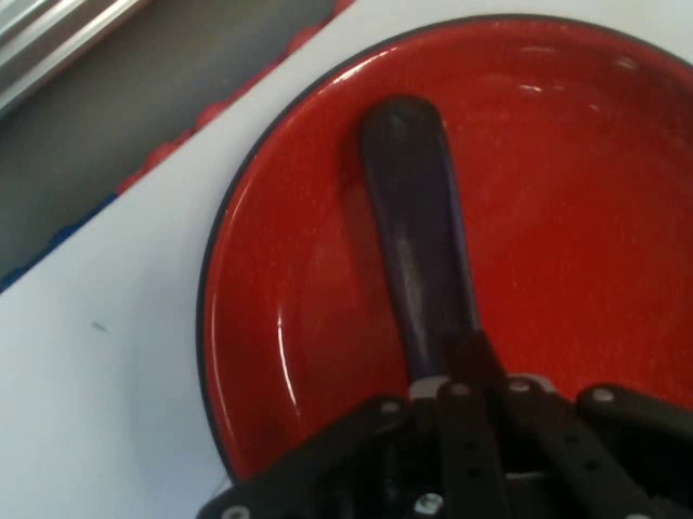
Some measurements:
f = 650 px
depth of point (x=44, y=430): 28 centimeters.
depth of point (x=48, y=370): 28 centimeters.
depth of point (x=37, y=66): 39 centimeters.
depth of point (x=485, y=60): 28 centimeters.
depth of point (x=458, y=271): 24 centimeters.
